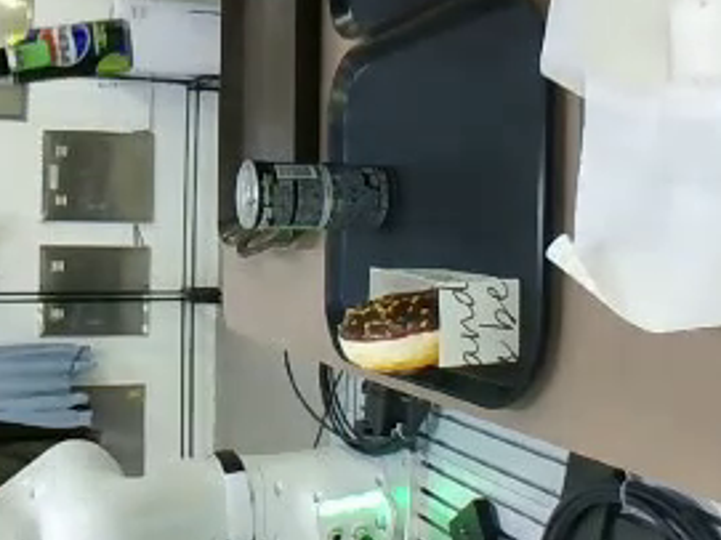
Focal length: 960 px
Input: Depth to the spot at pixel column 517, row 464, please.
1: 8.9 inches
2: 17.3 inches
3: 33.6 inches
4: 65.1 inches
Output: 3
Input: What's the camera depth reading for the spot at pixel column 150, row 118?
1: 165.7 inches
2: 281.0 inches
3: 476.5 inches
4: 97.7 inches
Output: 1
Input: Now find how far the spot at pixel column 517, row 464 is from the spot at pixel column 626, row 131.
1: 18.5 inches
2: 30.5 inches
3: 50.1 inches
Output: 1
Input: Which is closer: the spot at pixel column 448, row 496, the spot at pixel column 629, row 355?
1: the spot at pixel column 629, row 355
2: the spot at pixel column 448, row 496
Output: 1
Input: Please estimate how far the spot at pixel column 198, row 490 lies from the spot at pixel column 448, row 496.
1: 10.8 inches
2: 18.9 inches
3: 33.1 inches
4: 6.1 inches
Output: 1
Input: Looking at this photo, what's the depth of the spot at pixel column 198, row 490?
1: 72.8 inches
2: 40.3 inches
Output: 2
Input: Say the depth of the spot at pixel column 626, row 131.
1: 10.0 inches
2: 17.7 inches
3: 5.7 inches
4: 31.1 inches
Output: 2
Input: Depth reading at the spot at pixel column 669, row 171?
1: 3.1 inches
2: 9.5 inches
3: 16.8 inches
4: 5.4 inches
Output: 3
